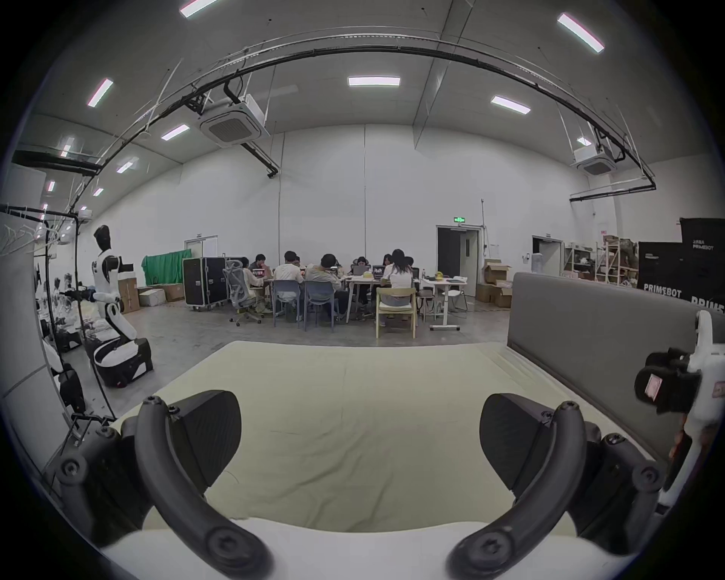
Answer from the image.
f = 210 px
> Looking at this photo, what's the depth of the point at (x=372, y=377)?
101.7 centimetres
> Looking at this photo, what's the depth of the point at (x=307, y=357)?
124.4 centimetres
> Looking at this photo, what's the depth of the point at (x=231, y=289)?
338.1 centimetres
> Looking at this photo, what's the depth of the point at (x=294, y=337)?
298.7 centimetres
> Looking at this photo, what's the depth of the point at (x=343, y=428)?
64.9 centimetres
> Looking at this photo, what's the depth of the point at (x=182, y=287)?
559.7 centimetres
